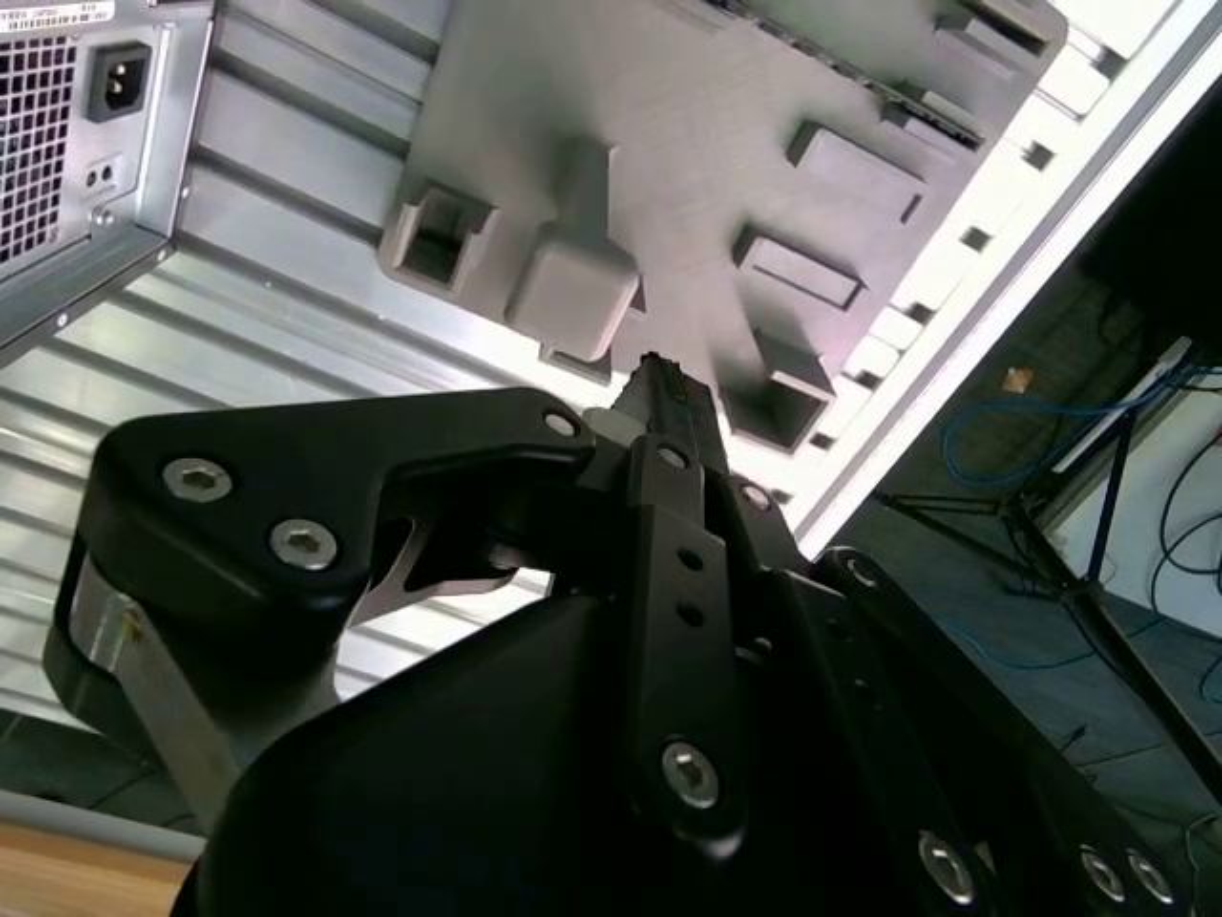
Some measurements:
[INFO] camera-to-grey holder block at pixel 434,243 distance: 0.315 m
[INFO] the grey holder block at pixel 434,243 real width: 0.034 m
